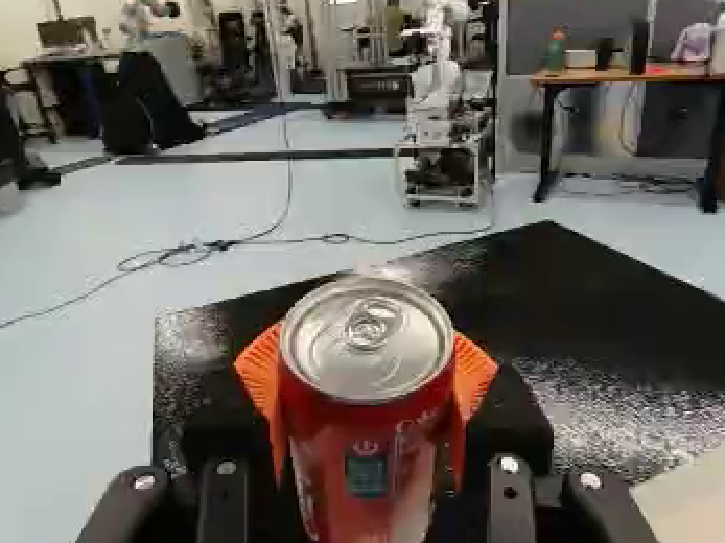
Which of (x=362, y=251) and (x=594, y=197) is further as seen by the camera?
(x=594, y=197)

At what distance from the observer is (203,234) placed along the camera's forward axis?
293.9cm

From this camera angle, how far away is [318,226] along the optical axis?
2916mm

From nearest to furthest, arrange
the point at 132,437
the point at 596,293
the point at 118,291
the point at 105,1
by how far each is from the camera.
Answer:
the point at 596,293 → the point at 132,437 → the point at 118,291 → the point at 105,1

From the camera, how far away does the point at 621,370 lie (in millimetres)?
361

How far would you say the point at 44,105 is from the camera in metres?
6.479

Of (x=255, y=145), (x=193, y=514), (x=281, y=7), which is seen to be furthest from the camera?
(x=281, y=7)

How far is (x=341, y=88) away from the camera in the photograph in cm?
615.2

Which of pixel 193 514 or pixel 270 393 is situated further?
pixel 270 393

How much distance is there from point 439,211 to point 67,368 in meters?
2.039

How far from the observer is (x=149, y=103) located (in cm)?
506.8

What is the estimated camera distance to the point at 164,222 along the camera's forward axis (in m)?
3.201

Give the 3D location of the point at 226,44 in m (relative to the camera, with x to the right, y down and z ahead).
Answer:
(-2.031, -3.412, 7.489)

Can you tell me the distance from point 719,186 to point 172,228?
126.30 inches

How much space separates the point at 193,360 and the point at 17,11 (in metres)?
7.148

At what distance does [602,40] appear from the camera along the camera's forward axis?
2761 millimetres

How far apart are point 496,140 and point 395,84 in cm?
270.6

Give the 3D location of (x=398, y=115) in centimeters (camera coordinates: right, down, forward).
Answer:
(42.7, -182.1, 580.5)

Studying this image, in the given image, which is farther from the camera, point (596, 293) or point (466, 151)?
point (466, 151)

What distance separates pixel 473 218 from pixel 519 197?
46.3 centimetres

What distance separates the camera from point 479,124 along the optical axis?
2981mm

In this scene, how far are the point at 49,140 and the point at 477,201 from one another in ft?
19.123

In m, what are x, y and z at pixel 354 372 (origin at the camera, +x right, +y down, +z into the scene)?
(-0.002, 0.032, 0.159)
